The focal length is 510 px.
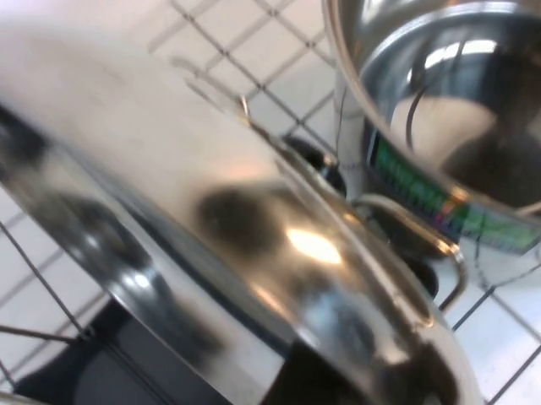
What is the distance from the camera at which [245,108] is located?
0.36 metres

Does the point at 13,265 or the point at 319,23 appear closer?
the point at 13,265

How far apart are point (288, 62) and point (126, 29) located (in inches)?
5.32

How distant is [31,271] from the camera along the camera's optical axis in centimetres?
34.0

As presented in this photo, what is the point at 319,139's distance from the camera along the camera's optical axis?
368 mm

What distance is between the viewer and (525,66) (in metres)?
0.35

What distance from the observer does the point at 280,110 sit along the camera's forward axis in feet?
1.24

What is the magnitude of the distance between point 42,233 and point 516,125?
333mm

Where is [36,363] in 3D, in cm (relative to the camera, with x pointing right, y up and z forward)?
(-14.3, -9.5, 31.7)

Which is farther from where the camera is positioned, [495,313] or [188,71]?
[188,71]

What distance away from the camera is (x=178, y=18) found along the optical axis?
41.7 cm

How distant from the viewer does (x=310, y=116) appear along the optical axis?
0.38 m

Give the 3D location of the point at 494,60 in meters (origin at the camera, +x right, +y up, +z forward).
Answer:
(0.158, 0.104, 0.358)

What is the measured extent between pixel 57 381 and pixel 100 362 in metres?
0.03

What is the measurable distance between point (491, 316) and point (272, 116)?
200mm

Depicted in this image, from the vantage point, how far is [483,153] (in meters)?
0.35

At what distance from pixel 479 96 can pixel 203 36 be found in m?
0.21

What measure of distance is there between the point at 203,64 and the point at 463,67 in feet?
0.63

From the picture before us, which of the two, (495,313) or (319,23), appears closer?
(495,313)

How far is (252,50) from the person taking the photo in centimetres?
40.2

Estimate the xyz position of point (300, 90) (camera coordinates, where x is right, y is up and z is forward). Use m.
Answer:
(0.024, 0.090, 0.385)
